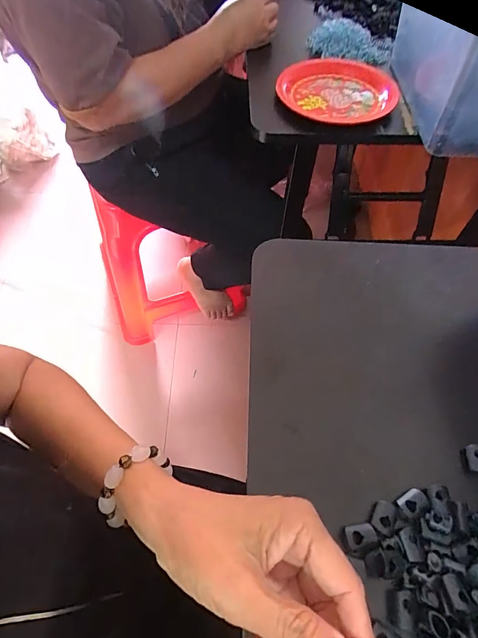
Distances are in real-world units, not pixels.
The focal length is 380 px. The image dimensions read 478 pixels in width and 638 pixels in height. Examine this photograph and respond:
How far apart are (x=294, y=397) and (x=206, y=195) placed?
55.1 cm

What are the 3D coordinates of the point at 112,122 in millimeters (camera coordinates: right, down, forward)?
(-190, -294, 569)

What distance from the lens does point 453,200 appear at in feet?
2.127

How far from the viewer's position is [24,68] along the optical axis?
4.924 feet

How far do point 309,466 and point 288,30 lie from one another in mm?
770

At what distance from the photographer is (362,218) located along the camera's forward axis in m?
0.691

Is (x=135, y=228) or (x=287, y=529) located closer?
(x=287, y=529)

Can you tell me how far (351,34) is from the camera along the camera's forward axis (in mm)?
572

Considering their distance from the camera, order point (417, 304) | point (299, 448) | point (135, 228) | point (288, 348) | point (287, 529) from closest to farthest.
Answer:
point (287, 529) < point (299, 448) < point (288, 348) < point (417, 304) < point (135, 228)

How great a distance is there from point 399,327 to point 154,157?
51.0cm

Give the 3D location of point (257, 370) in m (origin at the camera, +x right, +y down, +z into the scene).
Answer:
(0.015, 0.041, 0.304)

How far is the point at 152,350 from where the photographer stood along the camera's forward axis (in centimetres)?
113.4

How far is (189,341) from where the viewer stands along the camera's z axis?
1.137m

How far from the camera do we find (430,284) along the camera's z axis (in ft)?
1.235

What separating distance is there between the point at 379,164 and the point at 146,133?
0.954 metres

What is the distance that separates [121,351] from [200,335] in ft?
0.840

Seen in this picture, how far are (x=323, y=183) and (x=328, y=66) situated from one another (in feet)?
2.541

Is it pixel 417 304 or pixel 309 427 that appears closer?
pixel 309 427

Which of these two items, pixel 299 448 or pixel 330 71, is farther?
pixel 330 71

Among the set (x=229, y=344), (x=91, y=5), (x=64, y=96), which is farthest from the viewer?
(x=229, y=344)

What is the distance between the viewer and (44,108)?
1478 millimetres

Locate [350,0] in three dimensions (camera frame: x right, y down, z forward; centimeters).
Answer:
(19.0, -54.1, 64.5)

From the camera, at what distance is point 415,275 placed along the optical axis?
1.241ft
